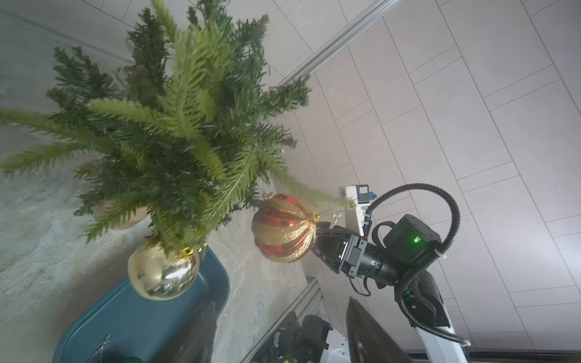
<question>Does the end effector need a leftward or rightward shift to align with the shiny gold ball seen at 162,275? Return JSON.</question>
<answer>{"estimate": "left"}</answer>
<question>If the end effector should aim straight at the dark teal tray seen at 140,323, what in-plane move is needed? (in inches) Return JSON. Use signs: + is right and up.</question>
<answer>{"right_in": -9.4, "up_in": -9.9}</answer>
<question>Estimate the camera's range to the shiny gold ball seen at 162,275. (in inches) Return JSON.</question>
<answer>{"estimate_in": 6.7}</answer>
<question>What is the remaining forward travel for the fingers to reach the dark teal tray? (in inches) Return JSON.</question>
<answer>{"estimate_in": 5.8}</answer>
